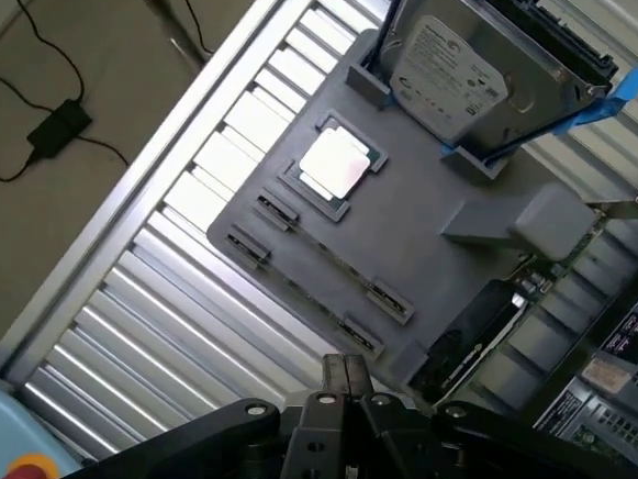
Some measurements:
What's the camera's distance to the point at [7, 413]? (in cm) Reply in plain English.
Depth: 29.7 centimeters.
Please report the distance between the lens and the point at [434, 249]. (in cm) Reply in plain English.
That's 33.4 centimeters.
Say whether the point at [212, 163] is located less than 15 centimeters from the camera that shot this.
No
